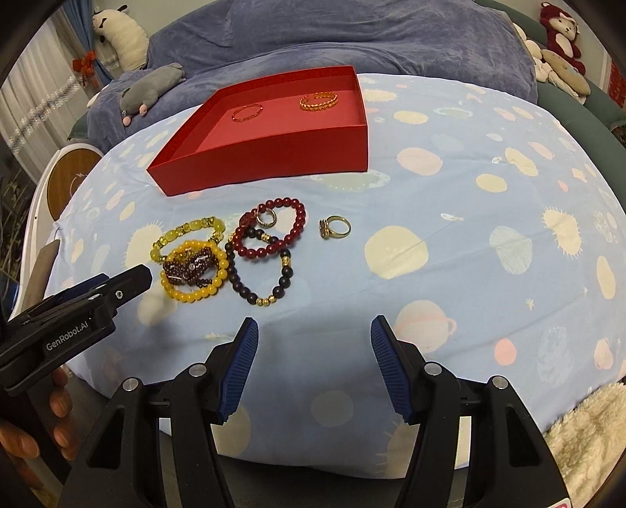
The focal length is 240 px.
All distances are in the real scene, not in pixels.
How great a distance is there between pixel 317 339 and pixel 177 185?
0.23 m

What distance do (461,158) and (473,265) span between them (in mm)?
137

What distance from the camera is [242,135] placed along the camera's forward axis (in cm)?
29.6

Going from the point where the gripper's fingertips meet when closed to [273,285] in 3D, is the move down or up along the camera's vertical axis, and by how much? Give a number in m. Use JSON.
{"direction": "up", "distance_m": 0.021}

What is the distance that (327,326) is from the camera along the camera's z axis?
0.481 ft

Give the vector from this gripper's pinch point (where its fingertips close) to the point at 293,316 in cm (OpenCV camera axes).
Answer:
(-1.4, -0.2, 2.5)

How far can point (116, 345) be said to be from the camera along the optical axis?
0.16 meters

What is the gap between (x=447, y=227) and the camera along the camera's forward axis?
0.17 meters

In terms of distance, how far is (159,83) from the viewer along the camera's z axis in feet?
2.55

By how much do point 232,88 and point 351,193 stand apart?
32.9 cm

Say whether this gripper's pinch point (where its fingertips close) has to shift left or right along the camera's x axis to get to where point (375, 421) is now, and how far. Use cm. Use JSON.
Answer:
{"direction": "right", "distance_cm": 3.3}

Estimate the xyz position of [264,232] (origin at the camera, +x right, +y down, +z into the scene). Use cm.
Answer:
(-4.0, -2.5, 19.2)

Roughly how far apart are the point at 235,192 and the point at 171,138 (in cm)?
14.1

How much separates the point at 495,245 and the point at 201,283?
9.27 inches

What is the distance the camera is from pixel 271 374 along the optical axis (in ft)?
0.45

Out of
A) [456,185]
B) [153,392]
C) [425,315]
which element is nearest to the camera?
[153,392]

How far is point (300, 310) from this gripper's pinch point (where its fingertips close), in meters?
0.03

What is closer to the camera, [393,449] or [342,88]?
[393,449]

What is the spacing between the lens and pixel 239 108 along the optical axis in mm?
358

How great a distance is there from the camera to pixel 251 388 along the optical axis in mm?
133

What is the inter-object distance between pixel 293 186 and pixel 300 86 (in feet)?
0.83

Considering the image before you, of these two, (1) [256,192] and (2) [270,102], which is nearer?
(1) [256,192]

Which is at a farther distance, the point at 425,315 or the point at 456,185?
the point at 456,185

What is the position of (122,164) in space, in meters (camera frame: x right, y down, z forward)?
(-0.418, -0.214, 0.371)

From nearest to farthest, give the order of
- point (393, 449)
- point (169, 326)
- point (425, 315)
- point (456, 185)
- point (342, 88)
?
point (393, 449), point (425, 315), point (169, 326), point (456, 185), point (342, 88)

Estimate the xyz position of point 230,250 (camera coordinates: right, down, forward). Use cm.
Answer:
(-6.7, -1.0, 18.6)

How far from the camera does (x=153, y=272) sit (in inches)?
7.71
